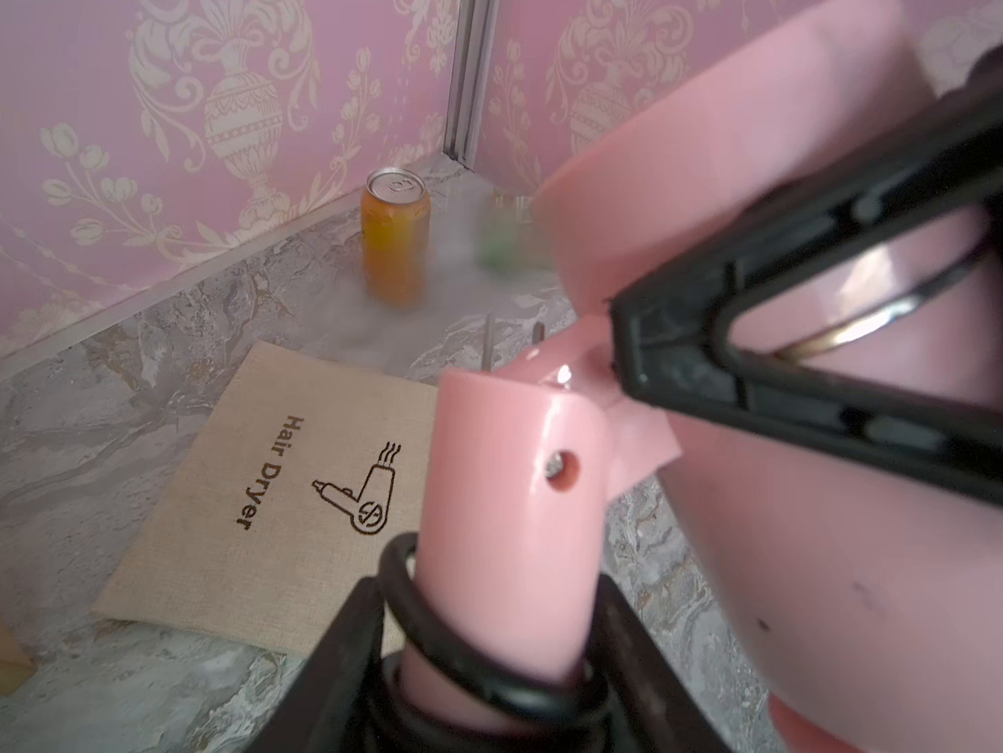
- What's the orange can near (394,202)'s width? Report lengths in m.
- 0.061 m
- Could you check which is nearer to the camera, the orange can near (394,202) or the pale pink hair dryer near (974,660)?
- the pale pink hair dryer
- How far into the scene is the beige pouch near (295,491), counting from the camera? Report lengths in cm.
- 35.1 cm
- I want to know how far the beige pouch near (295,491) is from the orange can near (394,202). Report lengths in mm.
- 237 mm
